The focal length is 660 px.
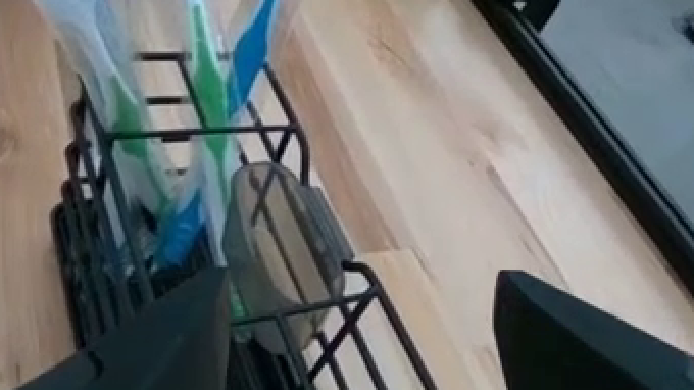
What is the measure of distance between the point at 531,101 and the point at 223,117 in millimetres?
345

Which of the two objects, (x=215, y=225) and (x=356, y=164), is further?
(x=356, y=164)

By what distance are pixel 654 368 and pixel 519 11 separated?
0.552 metres

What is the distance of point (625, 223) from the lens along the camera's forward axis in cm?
46.0

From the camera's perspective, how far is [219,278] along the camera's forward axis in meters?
0.100

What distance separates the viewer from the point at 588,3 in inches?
121.66

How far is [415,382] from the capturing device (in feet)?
1.032

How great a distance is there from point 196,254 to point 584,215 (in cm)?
29.2

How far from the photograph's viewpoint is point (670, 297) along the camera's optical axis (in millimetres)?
428

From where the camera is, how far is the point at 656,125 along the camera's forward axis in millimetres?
2534

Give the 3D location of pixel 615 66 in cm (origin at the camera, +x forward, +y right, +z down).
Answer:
(275.0, 108.3, -52.4)

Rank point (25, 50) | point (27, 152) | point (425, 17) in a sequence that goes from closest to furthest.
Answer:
point (27, 152) → point (25, 50) → point (425, 17)

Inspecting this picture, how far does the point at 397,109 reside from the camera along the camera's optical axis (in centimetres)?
45.0

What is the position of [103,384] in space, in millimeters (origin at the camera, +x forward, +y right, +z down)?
(66, -25, 19)

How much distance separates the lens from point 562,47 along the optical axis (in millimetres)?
2700

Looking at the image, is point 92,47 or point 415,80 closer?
point 92,47

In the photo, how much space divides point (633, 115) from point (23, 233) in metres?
2.559
